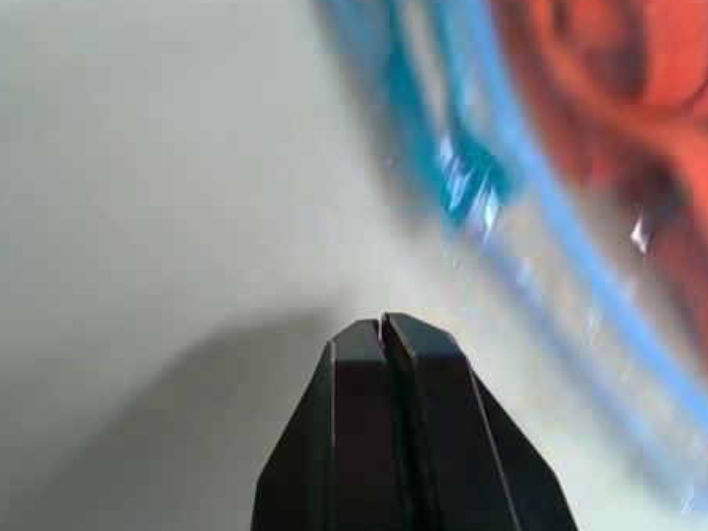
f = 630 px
What's the depth of the point at (217, 137) in this frame?
Answer:
The camera is separated from the point at (217, 137) by 4.2 in.
Tell me how far it is between the point at (132, 435) and the point at (317, 249).
Answer:
The direct distance between the point at (132, 435) and the point at (317, 249) works out to 1.8 in.
Camera distance of the point at (539, 498)?
Answer:
In this image, the depth of the point at (539, 498) is roughly 2.4 in.
Depth reading at the point at (368, 458)?
Answer:
Measured from the camera, the point at (368, 458) is 2.5 in away.
